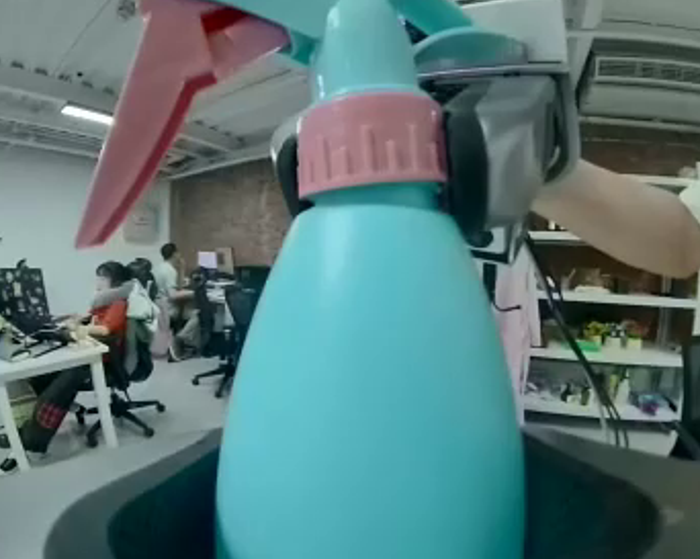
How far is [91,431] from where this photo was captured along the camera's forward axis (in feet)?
5.431

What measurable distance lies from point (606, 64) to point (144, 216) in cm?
600.4

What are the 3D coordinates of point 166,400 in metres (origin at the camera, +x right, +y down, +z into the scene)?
(-1.587, 1.039, 2.366)

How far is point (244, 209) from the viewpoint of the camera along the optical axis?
13.611 feet

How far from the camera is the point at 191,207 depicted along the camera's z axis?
464.1 cm

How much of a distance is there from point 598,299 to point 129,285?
10.691 feet

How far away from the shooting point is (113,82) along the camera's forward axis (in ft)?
7.665

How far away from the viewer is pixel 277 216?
12.765ft

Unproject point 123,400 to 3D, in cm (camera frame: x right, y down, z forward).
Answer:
(-167.3, 88.6, 191.9)

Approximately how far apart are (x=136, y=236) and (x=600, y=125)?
623.2cm

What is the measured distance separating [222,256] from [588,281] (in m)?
4.054

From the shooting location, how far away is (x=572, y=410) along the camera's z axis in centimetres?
193.3

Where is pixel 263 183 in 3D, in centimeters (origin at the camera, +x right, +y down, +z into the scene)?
(-117.3, -129.5, 399.8)

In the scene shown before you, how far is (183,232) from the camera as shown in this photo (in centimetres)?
473.0

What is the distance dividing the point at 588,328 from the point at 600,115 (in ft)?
6.330

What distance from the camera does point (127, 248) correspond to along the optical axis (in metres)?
4.336

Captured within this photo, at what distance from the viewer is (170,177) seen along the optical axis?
470.1 centimetres
